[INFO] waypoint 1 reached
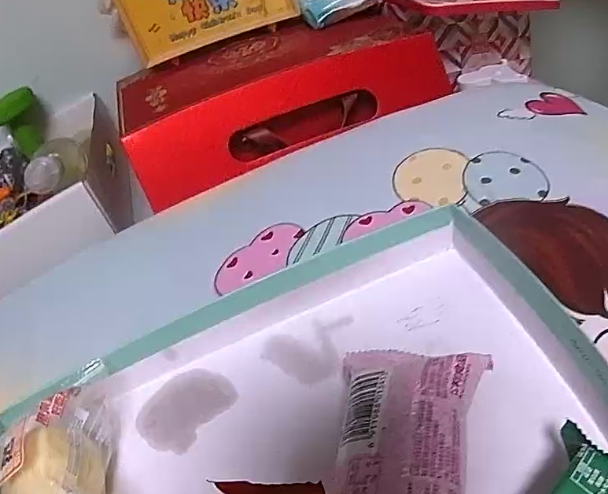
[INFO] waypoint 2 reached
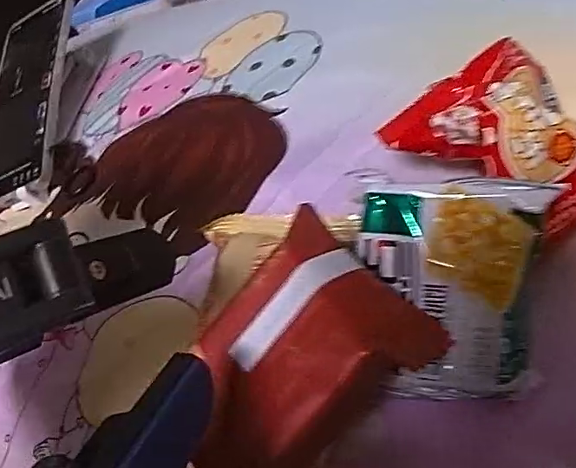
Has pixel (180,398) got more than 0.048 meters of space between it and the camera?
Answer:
yes
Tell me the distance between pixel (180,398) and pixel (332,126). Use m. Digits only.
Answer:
0.175
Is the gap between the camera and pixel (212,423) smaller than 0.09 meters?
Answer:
no
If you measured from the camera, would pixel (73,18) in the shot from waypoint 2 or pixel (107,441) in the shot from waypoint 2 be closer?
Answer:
pixel (107,441) in the shot from waypoint 2
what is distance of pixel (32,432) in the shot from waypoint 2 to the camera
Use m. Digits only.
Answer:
0.220
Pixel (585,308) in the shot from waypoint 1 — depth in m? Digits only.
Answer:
0.211
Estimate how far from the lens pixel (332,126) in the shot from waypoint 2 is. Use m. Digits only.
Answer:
0.249
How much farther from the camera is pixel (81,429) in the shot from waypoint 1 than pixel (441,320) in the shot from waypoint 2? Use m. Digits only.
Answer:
0.054
